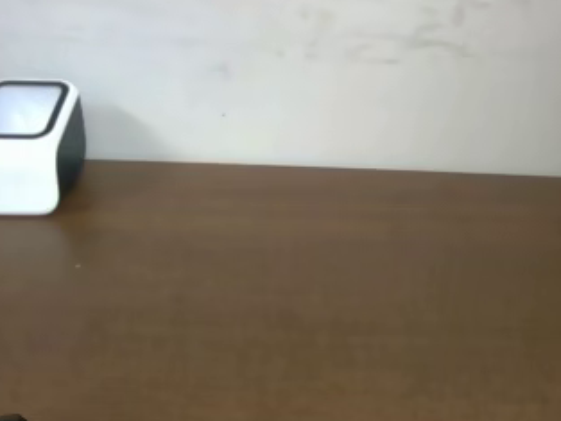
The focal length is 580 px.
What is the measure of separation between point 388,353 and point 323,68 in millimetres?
329

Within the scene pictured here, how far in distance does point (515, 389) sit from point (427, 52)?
0.360m

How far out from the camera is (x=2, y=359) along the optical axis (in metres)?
0.363

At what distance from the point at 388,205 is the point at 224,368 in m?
0.266

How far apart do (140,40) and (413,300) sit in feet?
1.228

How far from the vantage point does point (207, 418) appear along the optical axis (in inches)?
12.59

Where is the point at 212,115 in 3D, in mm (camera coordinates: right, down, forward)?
(-70, -100, 625)

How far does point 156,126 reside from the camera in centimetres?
63.4

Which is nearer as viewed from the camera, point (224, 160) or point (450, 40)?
point (450, 40)

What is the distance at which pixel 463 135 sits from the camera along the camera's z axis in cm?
61.9

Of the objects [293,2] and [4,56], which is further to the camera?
[4,56]

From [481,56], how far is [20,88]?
0.449 m

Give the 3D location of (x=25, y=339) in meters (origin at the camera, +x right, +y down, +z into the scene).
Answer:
(-0.163, 0.084, 0.381)

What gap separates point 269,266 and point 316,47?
0.801ft

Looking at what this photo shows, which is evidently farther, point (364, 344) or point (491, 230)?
point (491, 230)

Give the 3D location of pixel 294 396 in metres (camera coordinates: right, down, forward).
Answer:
(0.009, 0.109, 0.335)

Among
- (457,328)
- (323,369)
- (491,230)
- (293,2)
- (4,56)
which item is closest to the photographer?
(323,369)

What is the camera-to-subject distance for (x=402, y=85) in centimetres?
59.8

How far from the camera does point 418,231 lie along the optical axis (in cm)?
51.3

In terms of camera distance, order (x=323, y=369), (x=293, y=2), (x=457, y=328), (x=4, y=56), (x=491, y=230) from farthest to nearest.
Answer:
(x=4, y=56) > (x=293, y=2) > (x=491, y=230) > (x=457, y=328) > (x=323, y=369)

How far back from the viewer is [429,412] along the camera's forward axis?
323 millimetres

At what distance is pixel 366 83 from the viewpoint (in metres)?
0.600

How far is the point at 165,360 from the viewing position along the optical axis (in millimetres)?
362
